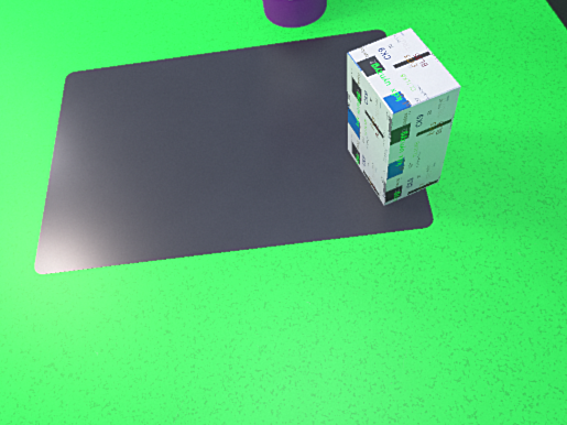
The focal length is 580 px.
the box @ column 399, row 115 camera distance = 43.1 cm
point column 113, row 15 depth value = 72.0 cm
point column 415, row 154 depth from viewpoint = 48.5 cm
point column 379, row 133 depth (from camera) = 47.0 cm
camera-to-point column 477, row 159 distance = 55.2 cm
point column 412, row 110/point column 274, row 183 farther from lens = Point column 274, row 183
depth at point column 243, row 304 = 49.6 cm
